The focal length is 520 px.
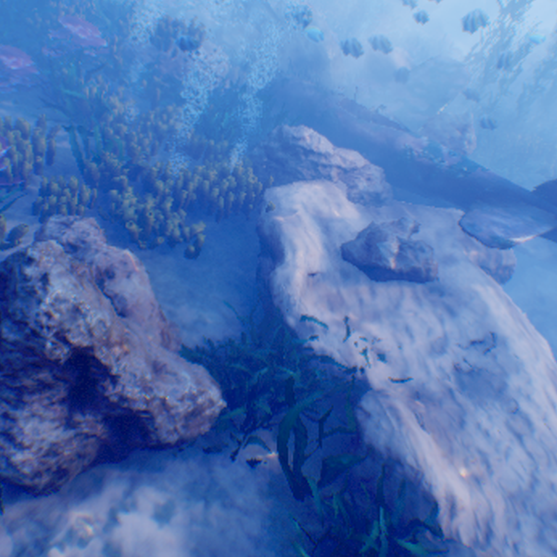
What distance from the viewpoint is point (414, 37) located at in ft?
87.6

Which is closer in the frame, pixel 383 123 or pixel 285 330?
pixel 285 330

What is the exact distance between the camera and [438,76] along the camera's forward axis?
53.9ft

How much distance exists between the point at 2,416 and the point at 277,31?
17.6 meters

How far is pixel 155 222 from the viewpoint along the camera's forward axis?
8857 mm

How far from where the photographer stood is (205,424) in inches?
235

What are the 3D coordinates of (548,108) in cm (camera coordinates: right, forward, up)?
(1066, 1917, 673)

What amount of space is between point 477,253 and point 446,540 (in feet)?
20.7

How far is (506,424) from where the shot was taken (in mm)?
7496

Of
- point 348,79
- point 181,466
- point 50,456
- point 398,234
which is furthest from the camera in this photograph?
point 348,79

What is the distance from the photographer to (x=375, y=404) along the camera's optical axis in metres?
6.75

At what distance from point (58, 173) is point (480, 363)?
754cm

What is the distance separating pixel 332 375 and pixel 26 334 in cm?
422

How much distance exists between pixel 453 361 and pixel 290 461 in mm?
3418

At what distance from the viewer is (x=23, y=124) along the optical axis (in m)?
8.81

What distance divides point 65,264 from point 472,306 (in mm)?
6883

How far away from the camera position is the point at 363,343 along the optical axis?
26.9 feet

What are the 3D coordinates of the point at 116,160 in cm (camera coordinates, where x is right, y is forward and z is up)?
(-296, 929, 221)

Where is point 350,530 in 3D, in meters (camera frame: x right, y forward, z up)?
(0.68, 5.28, -2.27)

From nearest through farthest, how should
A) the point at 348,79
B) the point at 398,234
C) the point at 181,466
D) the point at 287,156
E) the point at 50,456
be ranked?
1. the point at 50,456
2. the point at 181,466
3. the point at 398,234
4. the point at 287,156
5. the point at 348,79

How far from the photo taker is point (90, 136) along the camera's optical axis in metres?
10.6

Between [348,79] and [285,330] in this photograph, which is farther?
[348,79]

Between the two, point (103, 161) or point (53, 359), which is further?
point (103, 161)
